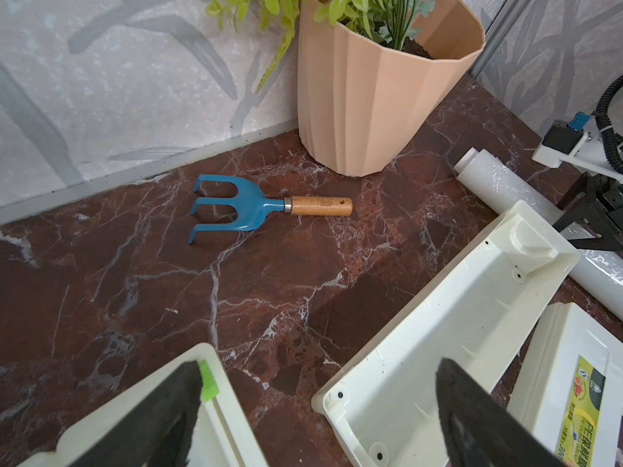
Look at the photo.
The off-center distance of the beige plant pot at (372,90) from the gripper centerline is 0.054 metres to the right.
In the eye-in-hand camera, the up/down gap between the gripper's aim and the beige plant pot is 0.069 metres up.
The wooden handle sits 0.340 metres from the camera.
Aligning the TCP with the wooden handle requires a shift to the left.
Measured from the fingertips, the blue garden fork is 0.253 metres away.
Counting only the direction the gripper points, the beige plant pot is ahead of the jaw tips by 0.231 metres.
